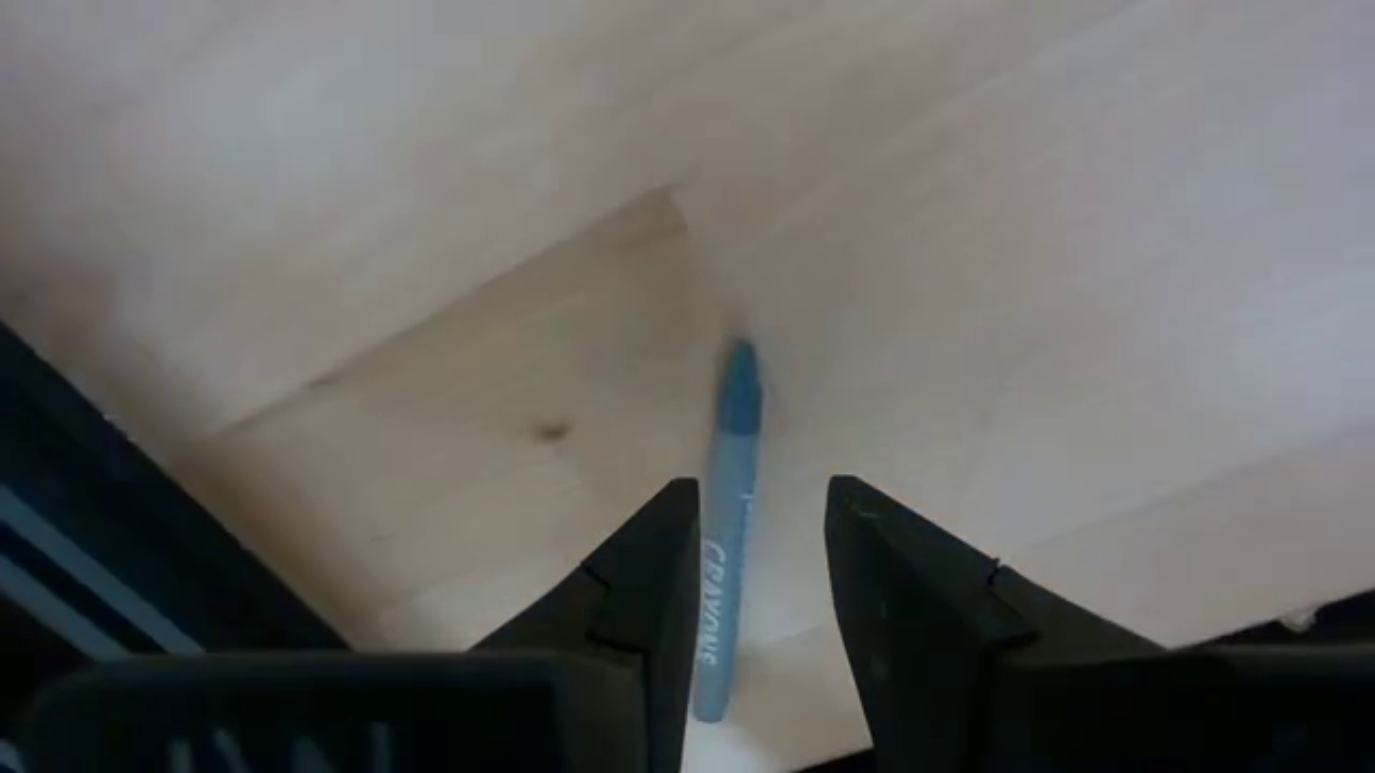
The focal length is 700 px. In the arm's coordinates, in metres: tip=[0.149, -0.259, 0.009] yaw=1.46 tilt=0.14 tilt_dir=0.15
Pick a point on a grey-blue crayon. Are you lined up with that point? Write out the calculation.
Grey-blue crayon: at (727, 516)
Spot straight below the gripper: (746, 452)
Gap right in the image ≈ -0.004 m
Gap up in the image ≈ -0.013 m
Image right, in the arm's axes = (cos(yaw), sin(yaw)) = (cos(1.46), sin(1.46)) = (0.111, 0.994)
Image up, in the arm's axes = (-sin(yaw), cos(yaw)) = (-0.994, 0.111)
Move = gap right × image right + gap up × image up = -0.004 × (0.111, 0.994) + (-0.013) × (-0.994, 0.111) = (0.012, -0.005) m
New position = tip + move = (0.149, -0.259) + (0.012, -0.005) = (0.161, -0.264) m
Length of the move = √(0.012² + (-0.005)²) = 0.013 m
Lined up (within 0.02 m)? 0.013 < 0.02, so yes
